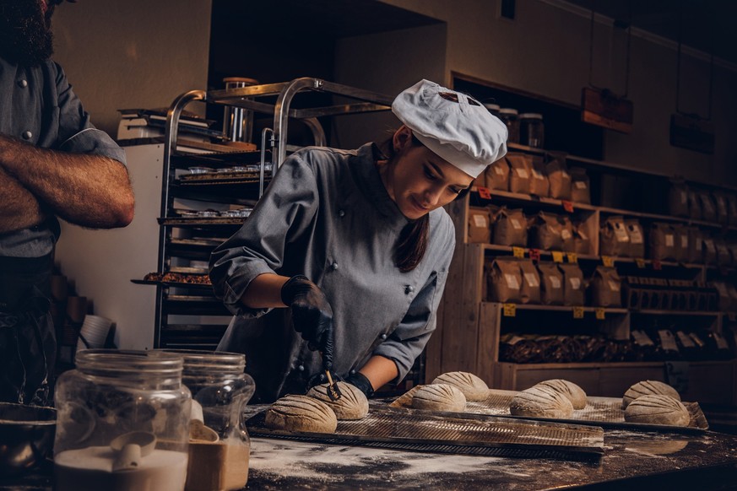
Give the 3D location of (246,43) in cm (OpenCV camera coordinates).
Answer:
(-79, -132, 576)

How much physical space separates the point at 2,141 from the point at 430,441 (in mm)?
1352

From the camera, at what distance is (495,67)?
6.11 meters

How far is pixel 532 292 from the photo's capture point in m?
5.62

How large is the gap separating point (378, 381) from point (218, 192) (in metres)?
2.28

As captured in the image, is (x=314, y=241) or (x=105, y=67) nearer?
(x=314, y=241)

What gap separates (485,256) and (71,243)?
141 inches

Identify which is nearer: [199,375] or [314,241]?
[199,375]

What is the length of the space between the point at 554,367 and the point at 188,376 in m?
4.71

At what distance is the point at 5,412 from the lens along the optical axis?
3.56 ft

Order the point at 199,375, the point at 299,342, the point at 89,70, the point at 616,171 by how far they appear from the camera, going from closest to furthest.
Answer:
1. the point at 199,375
2. the point at 299,342
3. the point at 89,70
4. the point at 616,171

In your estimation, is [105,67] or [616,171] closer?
[105,67]

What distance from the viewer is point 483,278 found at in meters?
5.52

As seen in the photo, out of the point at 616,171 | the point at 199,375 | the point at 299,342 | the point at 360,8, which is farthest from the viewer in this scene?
the point at 616,171

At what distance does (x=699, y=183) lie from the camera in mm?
7195

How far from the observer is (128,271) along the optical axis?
407 centimetres

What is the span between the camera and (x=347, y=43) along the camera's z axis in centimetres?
631

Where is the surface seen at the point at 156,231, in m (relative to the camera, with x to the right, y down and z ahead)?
(-0.98, -0.06, 4.07)

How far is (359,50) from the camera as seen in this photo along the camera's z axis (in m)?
6.23

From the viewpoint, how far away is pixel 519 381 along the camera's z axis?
5.28 metres

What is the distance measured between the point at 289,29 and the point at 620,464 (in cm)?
504

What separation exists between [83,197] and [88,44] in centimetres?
161

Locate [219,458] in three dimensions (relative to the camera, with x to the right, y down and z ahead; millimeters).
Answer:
(-179, 257, 1063)
